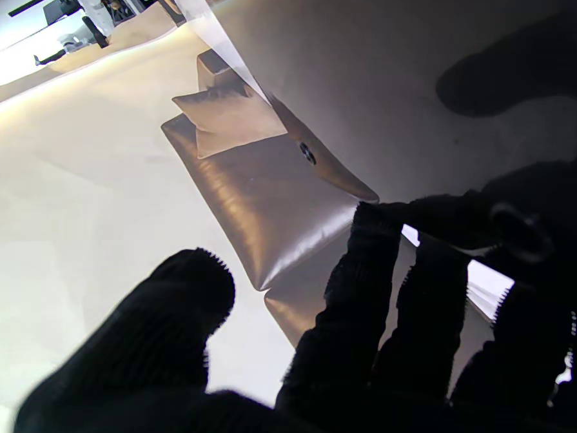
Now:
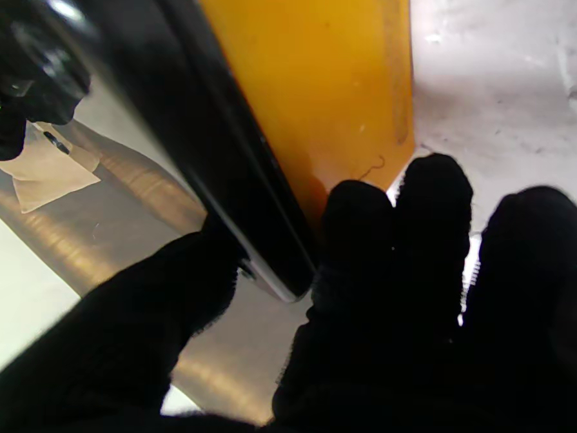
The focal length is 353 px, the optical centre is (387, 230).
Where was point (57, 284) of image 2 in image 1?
[212, 225]
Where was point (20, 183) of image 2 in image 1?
[200, 133]
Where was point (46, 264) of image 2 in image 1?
[207, 205]
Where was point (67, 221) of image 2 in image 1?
[229, 171]
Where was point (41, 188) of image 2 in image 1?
[215, 139]
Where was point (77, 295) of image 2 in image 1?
[226, 238]
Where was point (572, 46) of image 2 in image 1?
out of view
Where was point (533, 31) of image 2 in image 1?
out of view
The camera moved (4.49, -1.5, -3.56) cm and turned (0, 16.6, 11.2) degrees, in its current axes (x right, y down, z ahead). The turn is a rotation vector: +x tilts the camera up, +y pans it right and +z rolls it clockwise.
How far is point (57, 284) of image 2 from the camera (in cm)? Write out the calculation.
In image 1: (212, 225)
Lens distortion: too large to triangulate
Depth by eye ≈ 43.5 cm
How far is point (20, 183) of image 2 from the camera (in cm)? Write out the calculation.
In image 1: (200, 133)
Lens distortion: too large to triangulate
Depth by eye ≈ 50.6 cm
